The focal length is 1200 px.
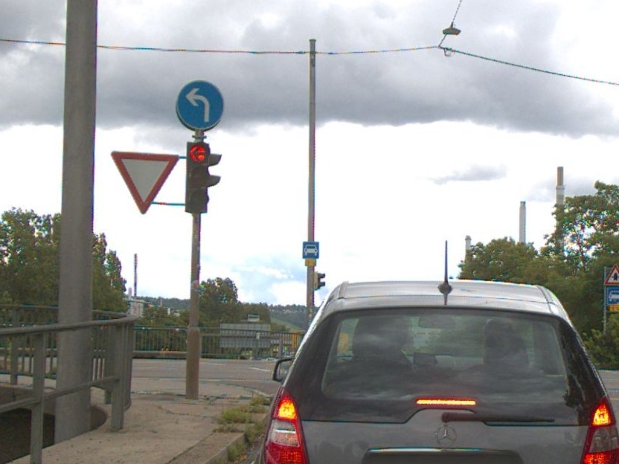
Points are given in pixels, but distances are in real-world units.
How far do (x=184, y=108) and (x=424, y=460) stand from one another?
11.2 metres

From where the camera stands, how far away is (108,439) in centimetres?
1125

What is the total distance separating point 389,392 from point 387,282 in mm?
584

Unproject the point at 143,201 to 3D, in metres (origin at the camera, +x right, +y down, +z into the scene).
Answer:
(-2.05, -0.36, 15.38)

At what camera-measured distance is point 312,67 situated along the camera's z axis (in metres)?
47.2

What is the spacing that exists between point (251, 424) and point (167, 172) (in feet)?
14.8

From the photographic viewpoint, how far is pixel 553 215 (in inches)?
2987

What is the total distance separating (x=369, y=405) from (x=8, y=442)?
1443cm

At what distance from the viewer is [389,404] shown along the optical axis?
5.00 m

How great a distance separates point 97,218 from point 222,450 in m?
2.77

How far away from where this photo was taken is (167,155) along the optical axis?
1575cm

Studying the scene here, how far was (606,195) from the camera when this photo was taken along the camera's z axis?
7363 cm

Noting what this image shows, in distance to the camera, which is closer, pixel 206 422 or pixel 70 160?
pixel 70 160

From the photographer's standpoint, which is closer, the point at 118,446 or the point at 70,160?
the point at 118,446

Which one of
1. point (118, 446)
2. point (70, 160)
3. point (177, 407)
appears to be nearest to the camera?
point (118, 446)

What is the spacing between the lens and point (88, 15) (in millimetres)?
11976

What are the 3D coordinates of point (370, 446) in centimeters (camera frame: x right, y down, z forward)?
(25, 86, 500)

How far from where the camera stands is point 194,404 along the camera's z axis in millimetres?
14759

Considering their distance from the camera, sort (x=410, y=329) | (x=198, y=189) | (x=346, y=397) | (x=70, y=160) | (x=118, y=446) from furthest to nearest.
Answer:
(x=198, y=189) > (x=70, y=160) > (x=118, y=446) > (x=410, y=329) > (x=346, y=397)

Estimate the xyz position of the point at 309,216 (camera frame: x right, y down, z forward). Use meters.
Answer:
(0.04, -0.56, 46.68)

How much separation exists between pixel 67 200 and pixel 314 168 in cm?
3517

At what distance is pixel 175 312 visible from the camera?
1532 inches

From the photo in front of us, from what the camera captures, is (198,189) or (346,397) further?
(198,189)
